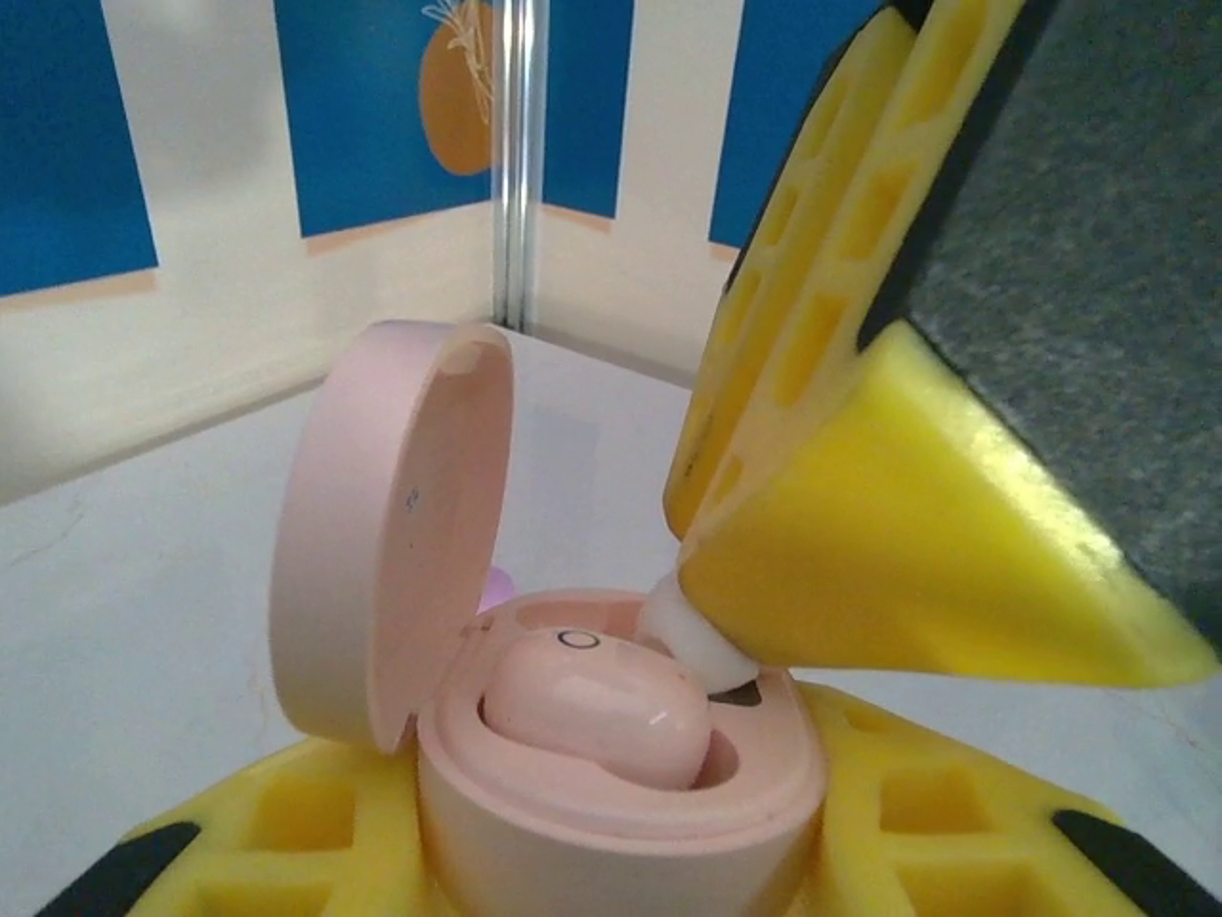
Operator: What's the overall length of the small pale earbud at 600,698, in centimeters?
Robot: About 2.0 centimeters, I think.
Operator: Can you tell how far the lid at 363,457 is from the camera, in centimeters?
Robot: Estimated at 5.3 centimeters.
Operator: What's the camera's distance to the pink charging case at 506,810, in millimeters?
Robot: Approximately 58 millimeters.
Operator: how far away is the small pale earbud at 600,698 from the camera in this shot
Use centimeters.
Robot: It's roughly 6.4 centimeters from the lens.
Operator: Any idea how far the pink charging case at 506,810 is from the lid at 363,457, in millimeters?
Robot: Roughly 29 millimeters in a straight line.
